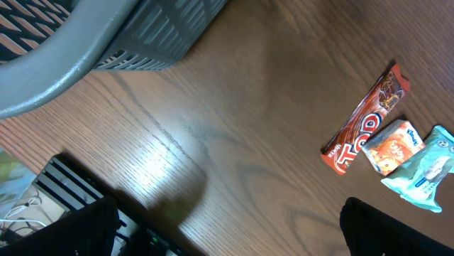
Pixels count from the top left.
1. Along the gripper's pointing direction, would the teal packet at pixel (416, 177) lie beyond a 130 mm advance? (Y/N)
Y
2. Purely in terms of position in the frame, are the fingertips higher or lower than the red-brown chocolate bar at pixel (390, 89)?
In the frame, the fingertips appear lower than the red-brown chocolate bar at pixel (390, 89).
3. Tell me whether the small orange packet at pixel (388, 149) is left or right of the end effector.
Right, judging by the image.
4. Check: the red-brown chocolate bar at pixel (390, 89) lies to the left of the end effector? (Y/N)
N
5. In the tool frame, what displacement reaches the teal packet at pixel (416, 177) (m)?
The hand-frame displacement from the fingertips to the teal packet at pixel (416, 177) is 0.277 m to the right, 0.140 m down and 0.200 m forward.
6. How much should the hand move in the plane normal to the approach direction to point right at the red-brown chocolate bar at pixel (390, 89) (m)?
You'd move 0.238 m to the right and 0.024 m down.
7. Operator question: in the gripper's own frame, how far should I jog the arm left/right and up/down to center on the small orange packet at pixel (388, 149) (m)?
The alignment correction needed for the small orange packet at pixel (388, 149) in the end effector's frame is 0.234 m to the right and 0.103 m down.
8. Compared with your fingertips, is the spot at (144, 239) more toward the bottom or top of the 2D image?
The spot at (144, 239) is closer to the bottom edge than the fingertips.
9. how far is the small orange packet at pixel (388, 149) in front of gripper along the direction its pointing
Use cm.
21.7 cm ahead.
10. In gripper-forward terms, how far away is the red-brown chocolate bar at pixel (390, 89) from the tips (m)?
Approximately 0.257 m.
